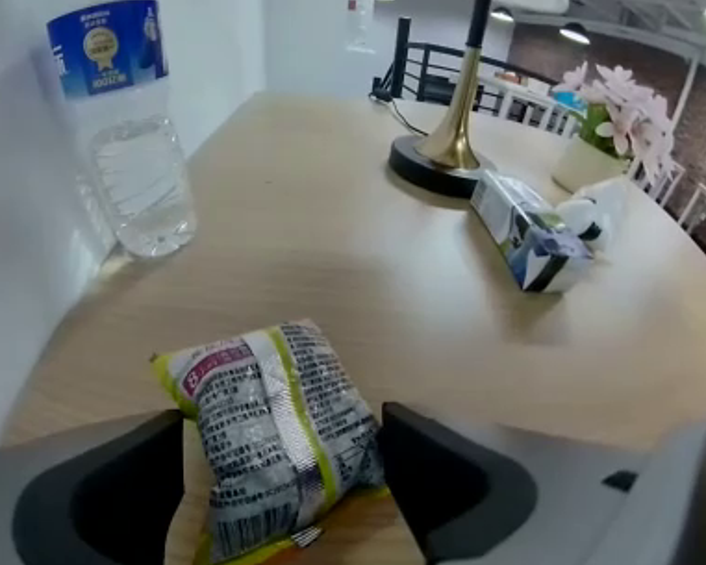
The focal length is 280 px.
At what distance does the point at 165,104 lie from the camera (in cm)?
12.2

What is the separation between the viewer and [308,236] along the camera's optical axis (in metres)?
0.210

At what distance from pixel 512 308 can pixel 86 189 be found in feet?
0.992

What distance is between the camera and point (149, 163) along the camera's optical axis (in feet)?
0.423

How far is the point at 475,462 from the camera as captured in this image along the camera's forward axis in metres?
0.066

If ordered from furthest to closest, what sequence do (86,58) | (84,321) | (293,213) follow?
(293,213)
(84,321)
(86,58)

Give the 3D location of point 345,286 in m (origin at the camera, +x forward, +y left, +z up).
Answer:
(0.181, 0.005, -0.002)

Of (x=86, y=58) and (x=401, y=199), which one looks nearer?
(x=86, y=58)

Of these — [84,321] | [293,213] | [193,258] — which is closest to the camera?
[84,321]

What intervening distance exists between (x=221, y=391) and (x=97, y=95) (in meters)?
0.154

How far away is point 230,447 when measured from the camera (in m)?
0.080

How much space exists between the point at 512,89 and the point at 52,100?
128.98 inches

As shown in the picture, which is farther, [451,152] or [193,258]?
[451,152]

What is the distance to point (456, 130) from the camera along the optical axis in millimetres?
290

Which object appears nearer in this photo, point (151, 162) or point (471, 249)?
point (151, 162)

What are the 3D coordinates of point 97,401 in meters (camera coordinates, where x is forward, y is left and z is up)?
(0.096, 0.124, -0.063)

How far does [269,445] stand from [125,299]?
136 millimetres

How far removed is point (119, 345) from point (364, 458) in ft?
0.460

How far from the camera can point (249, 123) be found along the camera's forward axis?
0.393m

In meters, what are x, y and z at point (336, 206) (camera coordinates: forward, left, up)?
(0.244, 0.013, 0.068)

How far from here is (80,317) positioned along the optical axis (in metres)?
0.121

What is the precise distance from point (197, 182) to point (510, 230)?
29.4cm

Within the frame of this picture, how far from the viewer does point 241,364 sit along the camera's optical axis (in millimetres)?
91
